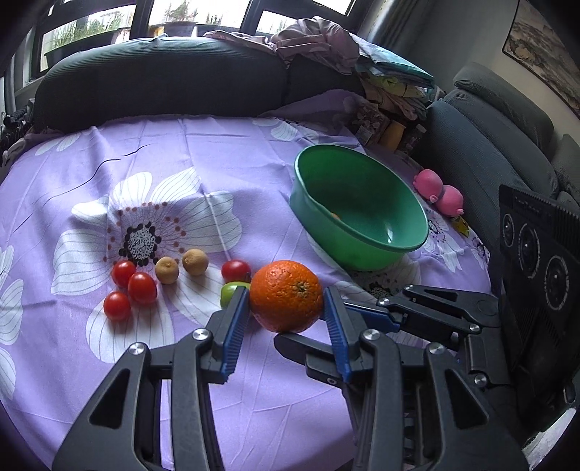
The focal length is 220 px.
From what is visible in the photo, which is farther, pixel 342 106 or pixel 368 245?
pixel 342 106

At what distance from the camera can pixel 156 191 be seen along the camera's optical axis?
230mm

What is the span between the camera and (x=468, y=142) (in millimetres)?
575

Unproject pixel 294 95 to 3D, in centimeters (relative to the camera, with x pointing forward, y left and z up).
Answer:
(54.5, -0.9, 40.7)

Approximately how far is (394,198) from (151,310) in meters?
0.37

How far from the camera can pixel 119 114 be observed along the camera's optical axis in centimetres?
35.2

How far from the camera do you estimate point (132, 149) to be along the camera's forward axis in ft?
0.97

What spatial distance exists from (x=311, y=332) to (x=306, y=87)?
0.62 metres

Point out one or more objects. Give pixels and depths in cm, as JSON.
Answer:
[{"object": "cloth", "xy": [224, 163], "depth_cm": 34.2}, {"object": "orange", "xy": [286, 295], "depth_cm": 10.4}]

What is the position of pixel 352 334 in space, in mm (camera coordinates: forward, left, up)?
(77, -24, -38)

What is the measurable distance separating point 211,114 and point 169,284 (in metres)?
0.46

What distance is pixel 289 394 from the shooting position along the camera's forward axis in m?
0.15

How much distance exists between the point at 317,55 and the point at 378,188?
48.9 centimetres

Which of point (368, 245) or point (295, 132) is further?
point (295, 132)

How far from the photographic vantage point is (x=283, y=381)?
0.16 m

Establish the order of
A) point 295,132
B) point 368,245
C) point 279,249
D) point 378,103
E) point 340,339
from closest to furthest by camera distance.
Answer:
1. point 340,339
2. point 368,245
3. point 279,249
4. point 295,132
5. point 378,103

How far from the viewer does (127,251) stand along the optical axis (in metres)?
0.19

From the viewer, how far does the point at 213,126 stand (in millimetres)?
411
